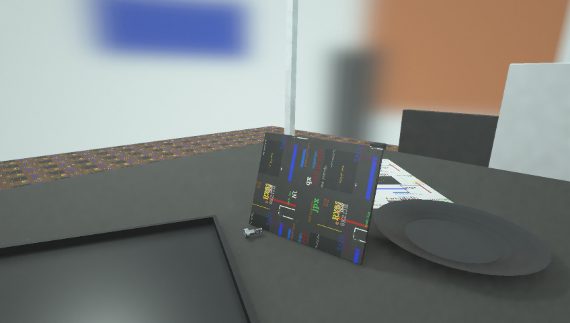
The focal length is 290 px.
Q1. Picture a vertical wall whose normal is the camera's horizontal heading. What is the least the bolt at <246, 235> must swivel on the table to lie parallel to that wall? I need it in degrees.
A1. approximately 27 deg

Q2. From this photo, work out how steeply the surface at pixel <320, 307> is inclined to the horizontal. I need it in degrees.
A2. approximately 0 deg

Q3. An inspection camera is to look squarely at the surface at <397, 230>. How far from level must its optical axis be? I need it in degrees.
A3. approximately 67 deg

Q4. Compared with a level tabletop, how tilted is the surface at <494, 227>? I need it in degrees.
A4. approximately 21 deg

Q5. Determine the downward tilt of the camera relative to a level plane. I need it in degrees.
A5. approximately 15 deg

